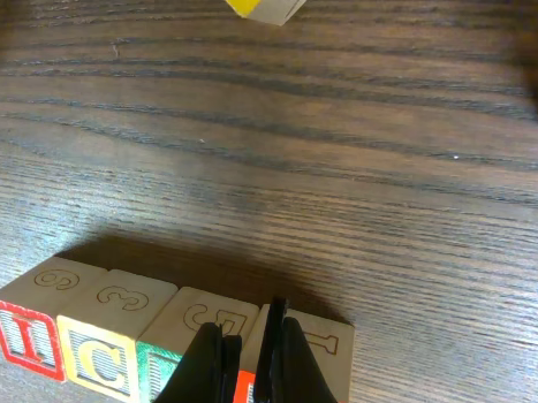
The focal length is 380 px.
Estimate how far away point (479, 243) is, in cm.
9.5
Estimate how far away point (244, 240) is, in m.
0.120
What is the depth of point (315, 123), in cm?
9.9
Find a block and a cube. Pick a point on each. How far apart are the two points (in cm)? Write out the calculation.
Block: at (27, 303), depth ≈ 12.5 cm
Cube: at (104, 321), depth ≈ 11.6 cm
Gap in the image plane ≈ 2.9 cm
Depth gap = 12.5 - 11.6 = 0.9 cm
Total distance = sqrt(gap in the image plane^2 + depth gap^2) = sqrt(2.9^2 + 0.9^2) = 3.0 cm
